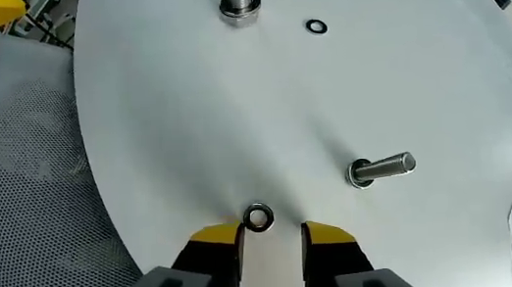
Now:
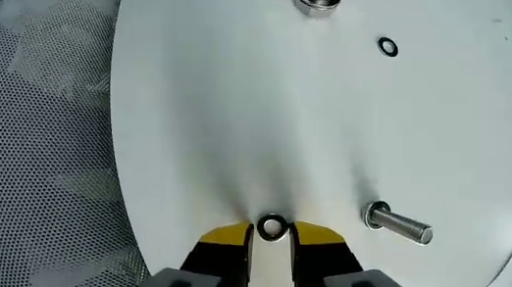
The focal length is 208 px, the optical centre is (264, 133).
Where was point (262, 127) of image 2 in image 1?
[225, 133]
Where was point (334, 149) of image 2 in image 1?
[296, 129]
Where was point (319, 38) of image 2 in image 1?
[251, 41]
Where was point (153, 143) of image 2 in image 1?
[134, 181]
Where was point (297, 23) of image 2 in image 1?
[228, 35]
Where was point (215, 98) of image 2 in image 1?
[176, 122]
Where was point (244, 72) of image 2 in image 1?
[195, 92]
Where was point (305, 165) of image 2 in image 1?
[274, 152]
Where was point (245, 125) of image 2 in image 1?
[210, 137]
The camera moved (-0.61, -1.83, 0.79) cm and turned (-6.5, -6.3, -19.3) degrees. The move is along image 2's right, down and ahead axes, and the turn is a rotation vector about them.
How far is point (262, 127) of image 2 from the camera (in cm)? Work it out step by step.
Match in image 1: (225, 133)
Lens distortion: small
Without the rotation = (225, 133) rotated by (6.5, 6.3, 19.3) degrees = (254, 101)
Disparity in y = 101 - 127 = -26 px
Pixels from centre = 101 - 133 = -32 px
Depth = (focal length * move down - pixels from centre * move ahead) / disparity = (208 * (-1.83) - (-32) * 0.79) / (-26) = (-380.64 - (-25.28)) / (-26) = -355.36 / (-26) = 13.7 cm
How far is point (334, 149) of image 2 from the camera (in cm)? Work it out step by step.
Match in image 1: (296, 129)
Lens distortion: small
Without the rotation = (296, 129) rotated by (6.5, 6.3, 19.3) degrees = (323, 120)
Disparity in y = 120 - 149 = -29 px
Pixels from centre = 120 - 133 = -13 px
Depth = (focal length * move down - pixels from centre * move ahead) / disparity = (208 * (-1.83) - (-13) * 0.79) / (-29) = (-380.64 - (-10.27)) / (-29) = -370.37 / (-29) = 12.8 cm
